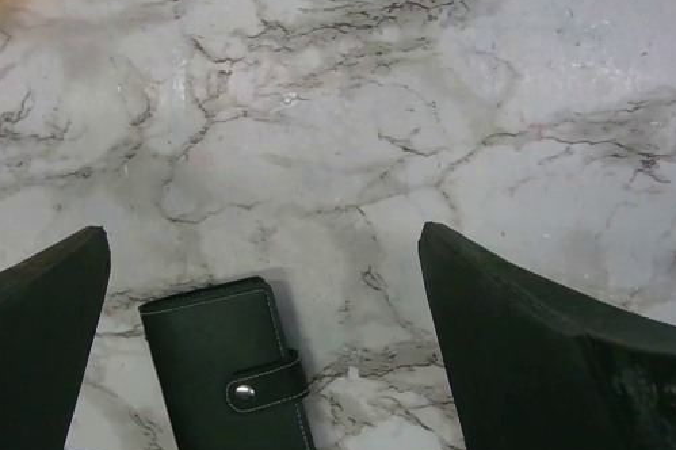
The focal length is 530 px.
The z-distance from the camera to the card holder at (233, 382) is twenty-seven centimetres.
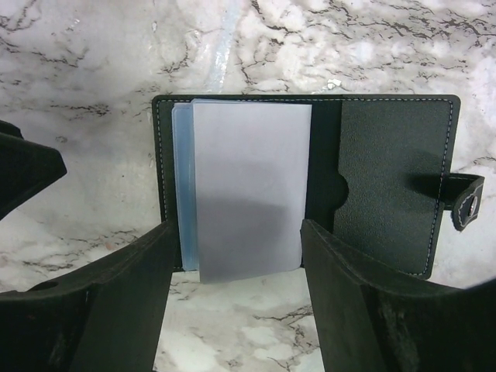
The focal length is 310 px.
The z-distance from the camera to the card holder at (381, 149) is sixteen centimetres.
